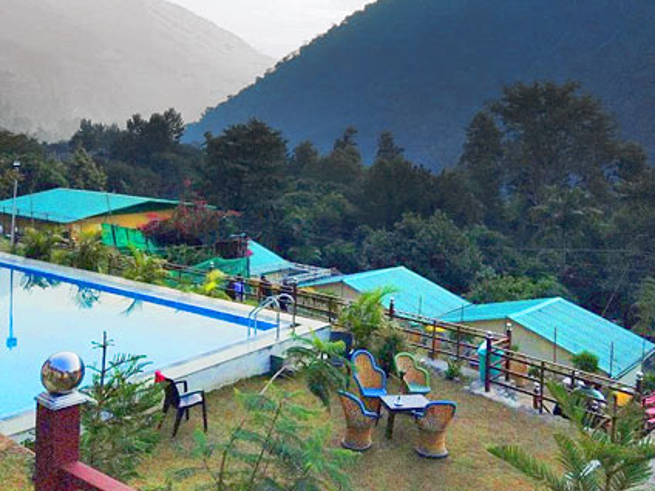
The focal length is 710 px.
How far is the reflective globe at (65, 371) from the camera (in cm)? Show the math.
Opposite edges: (40, 373), (85, 373)
True size: about 18.4 cm
Size in the image = 85 - 40 = 45 px
Depth = focal length * true size / size in the image = 710 * 18.4 / 45 = 290.3 cm
